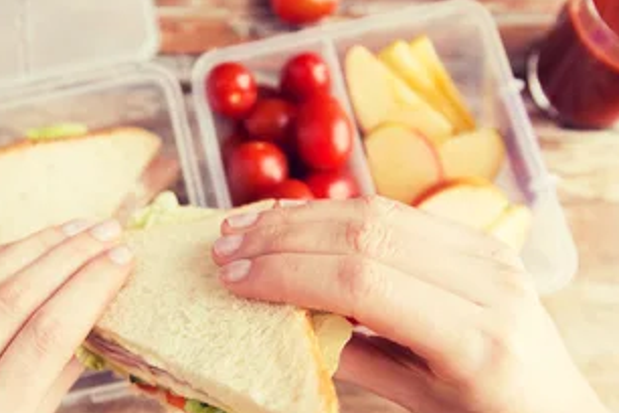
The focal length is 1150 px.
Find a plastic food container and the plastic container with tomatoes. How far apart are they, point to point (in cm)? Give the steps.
Plastic food container: pixel (7, 51), depth ~ 53.5 cm
Plastic container with tomatoes: pixel (377, 33), depth ~ 52.7 cm
Offset across the image ~ 17.1 cm
Depth offset = 53.5 - 52.7 = 0.8 cm
Straight-line distance = sqrt(offset across the image**2 + depth offset**2) = sqrt(17.1**2 + 0.8**2) = 17.1 cm
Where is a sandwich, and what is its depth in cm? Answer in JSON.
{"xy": [221, 347], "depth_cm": 41.4}
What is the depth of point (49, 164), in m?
0.503
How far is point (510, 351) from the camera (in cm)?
39.3
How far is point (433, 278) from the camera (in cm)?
39.5
